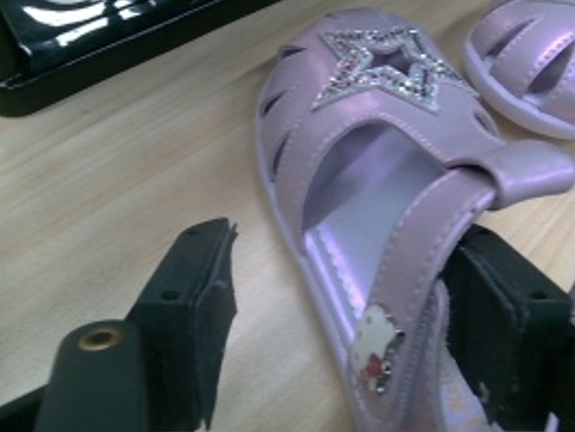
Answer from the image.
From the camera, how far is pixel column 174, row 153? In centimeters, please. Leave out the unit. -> 16.9
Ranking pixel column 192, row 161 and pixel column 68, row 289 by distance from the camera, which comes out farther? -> pixel column 192, row 161
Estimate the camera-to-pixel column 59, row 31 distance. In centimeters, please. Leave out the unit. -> 17.3
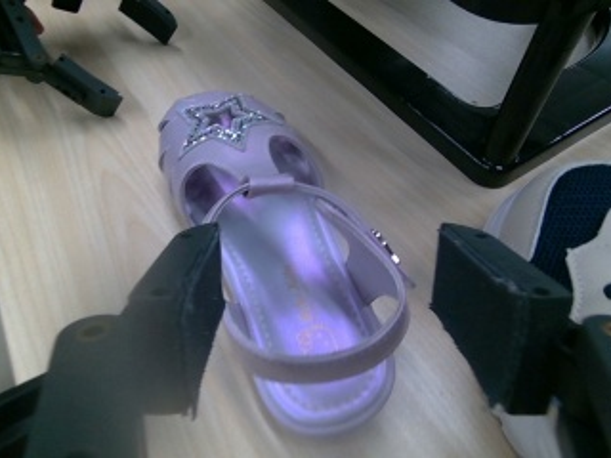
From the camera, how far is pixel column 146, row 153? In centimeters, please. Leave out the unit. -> 24.4
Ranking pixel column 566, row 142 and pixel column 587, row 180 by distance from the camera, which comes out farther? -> pixel column 566, row 142
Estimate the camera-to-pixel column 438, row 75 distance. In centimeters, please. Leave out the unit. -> 26.9
